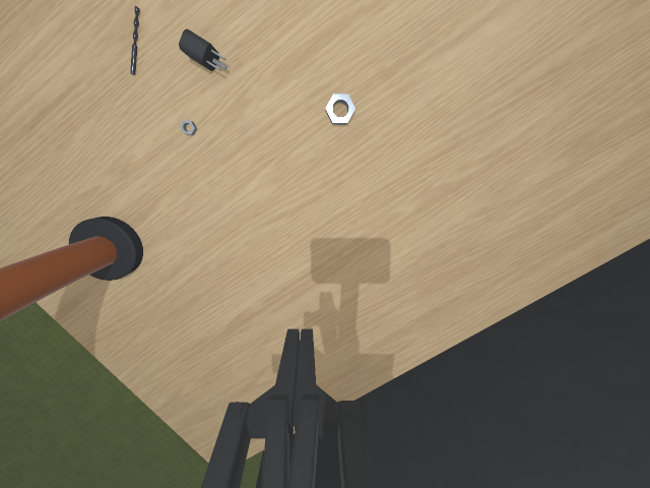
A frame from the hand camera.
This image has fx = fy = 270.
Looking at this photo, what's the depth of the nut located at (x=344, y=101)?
Roughly 0.332 metres.
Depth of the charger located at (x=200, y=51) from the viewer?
The camera is 0.296 metres from the charger located at (x=200, y=51).
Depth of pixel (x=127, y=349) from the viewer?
Maybe 0.438 metres.
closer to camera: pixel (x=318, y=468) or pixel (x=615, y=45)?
pixel (x=615, y=45)
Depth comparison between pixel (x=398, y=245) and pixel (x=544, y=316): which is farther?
Pixel (x=544, y=316) is further.
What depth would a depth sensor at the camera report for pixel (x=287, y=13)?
0.320 metres or so.
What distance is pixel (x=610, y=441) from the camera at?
Around 0.332 metres.
